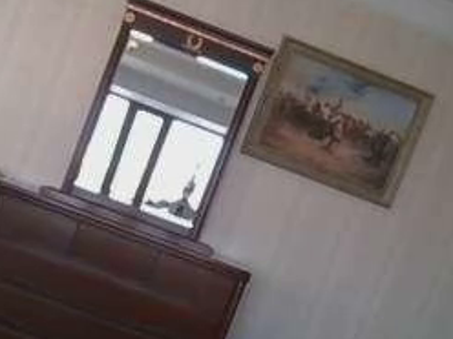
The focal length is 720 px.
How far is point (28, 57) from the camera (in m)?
3.390
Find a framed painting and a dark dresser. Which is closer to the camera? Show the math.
Framed painting: at (337, 123), depth ≈ 351.0 cm
Dark dresser: at (61, 285), depth ≈ 303.2 cm
Depths: 303.2 < 351.0
Answer: dark dresser
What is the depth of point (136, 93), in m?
3.408
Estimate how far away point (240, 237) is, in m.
3.535
